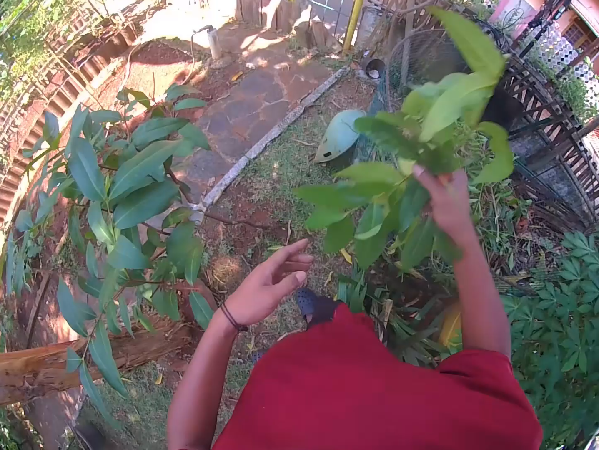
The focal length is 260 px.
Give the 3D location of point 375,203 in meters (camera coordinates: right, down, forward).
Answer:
(0.140, -0.040, 0.461)

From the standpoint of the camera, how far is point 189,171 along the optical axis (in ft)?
5.689

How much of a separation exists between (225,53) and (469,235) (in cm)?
259.3

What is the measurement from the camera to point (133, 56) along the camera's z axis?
2.169 metres

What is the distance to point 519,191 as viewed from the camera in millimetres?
1578

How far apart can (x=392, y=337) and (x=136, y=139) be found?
1.502 metres

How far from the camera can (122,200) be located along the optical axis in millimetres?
364

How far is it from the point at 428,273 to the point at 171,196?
1.214 m

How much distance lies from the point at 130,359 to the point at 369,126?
114.9 cm

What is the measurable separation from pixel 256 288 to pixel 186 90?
687 mm

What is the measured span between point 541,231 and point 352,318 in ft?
7.283

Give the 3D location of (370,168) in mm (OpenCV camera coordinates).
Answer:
(142, -116, 496)

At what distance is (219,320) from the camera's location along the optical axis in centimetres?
32.5

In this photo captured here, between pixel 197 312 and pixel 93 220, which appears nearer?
pixel 93 220

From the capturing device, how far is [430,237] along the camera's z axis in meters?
0.395

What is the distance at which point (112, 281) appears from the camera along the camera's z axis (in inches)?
13.70

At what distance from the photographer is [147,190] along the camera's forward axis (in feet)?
1.277

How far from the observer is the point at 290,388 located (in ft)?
0.908

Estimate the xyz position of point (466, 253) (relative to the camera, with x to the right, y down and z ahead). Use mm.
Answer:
(250, 40, 323)
